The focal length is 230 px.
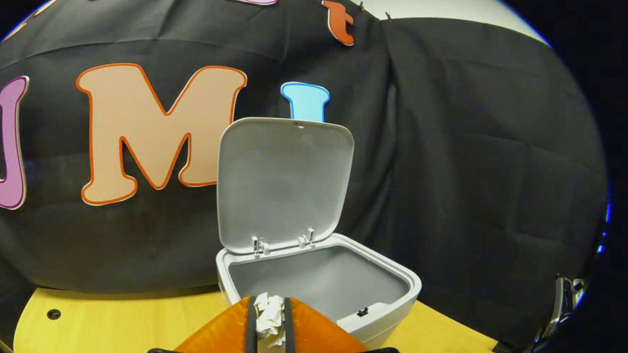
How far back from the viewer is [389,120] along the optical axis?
71.4 centimetres

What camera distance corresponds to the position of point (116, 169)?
0.954ft

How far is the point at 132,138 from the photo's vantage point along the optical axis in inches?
11.98

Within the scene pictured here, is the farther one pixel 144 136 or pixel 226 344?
pixel 144 136

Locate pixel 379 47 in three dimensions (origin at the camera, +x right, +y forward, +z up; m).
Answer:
(0.282, 0.720, 0.569)

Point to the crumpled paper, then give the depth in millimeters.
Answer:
(269,314), 107 millimeters

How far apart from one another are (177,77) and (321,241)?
434 mm

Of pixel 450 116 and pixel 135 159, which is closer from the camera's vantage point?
pixel 135 159

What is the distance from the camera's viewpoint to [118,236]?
0.989ft

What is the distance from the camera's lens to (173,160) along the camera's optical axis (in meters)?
0.373

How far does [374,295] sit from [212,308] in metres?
0.377

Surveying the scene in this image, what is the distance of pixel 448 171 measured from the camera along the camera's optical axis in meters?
0.627

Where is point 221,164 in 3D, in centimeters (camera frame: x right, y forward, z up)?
(-9.9, 22.9, 1.7)

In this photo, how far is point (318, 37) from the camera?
57.9cm

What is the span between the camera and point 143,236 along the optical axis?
1.115 ft

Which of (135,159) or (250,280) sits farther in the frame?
(135,159)

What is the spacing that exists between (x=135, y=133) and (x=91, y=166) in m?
0.112

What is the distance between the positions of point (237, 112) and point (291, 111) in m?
0.144
